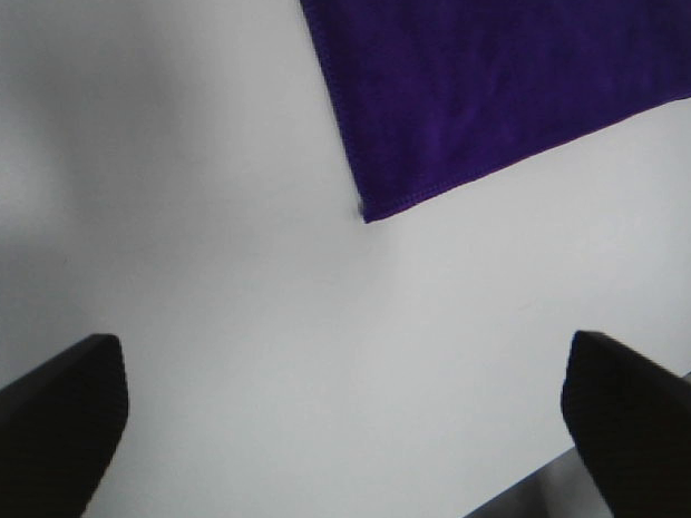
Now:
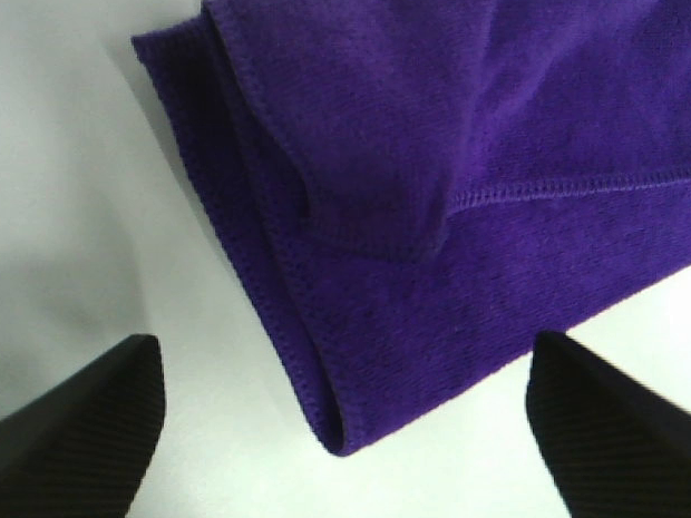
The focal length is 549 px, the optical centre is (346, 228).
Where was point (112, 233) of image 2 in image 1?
out of view
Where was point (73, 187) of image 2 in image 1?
out of view
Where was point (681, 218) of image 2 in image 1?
out of view
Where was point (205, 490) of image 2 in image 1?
out of view
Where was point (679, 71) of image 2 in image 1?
out of view
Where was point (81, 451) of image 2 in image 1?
on the gripper
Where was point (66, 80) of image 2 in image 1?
out of view
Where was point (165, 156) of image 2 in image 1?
out of view
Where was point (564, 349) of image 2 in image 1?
on the gripper
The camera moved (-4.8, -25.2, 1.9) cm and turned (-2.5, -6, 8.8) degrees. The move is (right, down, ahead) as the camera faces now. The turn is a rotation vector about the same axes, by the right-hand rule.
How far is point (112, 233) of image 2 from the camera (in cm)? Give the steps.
Same point in image 1: out of view, so can't triangulate
Estimated depth ~ 14.2 cm
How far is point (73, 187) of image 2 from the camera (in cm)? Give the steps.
Same point in image 1: out of view, so can't triangulate
Estimated depth ~ 13.9 cm
